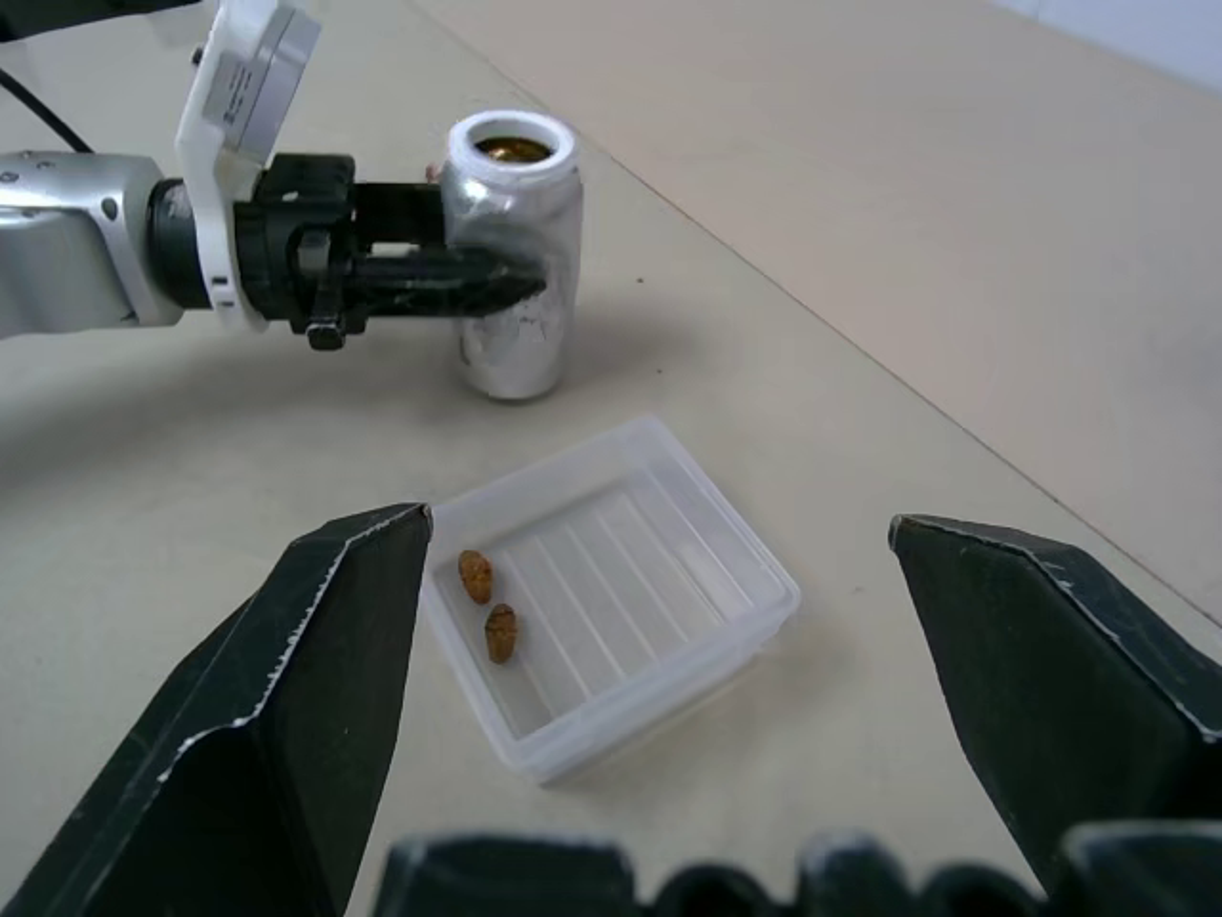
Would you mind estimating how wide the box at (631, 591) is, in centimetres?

approx. 11.7 centimetres

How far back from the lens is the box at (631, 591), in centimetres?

approx. 26.9 centimetres

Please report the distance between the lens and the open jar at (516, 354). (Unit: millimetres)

approx. 312 millimetres

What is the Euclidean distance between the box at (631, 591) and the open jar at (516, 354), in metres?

approx. 0.110 metres

